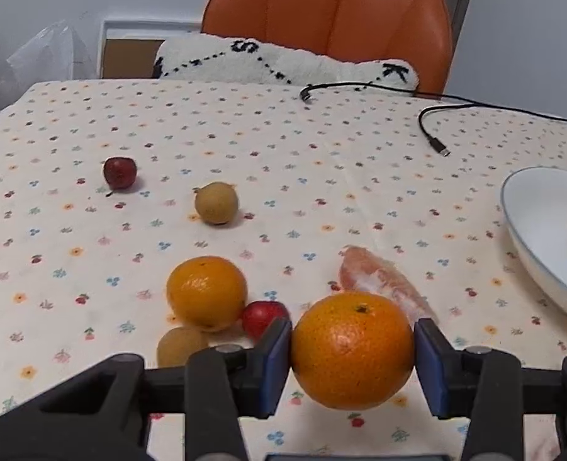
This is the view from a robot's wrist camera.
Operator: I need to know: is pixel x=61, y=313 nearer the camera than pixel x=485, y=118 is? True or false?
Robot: True.
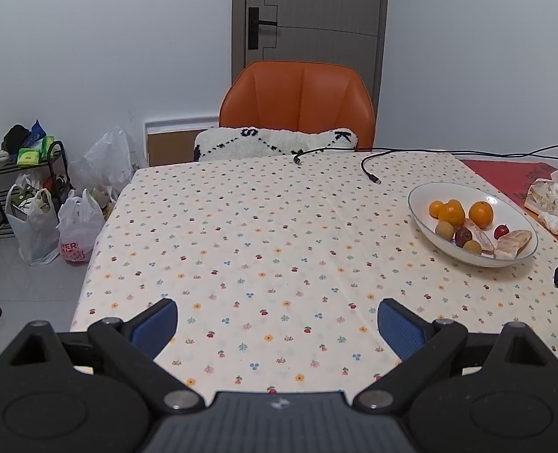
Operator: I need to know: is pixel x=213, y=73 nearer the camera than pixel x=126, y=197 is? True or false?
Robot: False.
